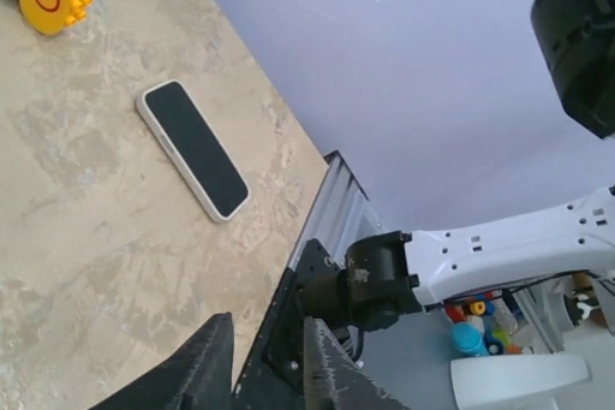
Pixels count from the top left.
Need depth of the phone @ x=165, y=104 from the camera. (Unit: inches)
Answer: 20.4 inches
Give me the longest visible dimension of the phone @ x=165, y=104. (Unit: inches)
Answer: 5.9 inches
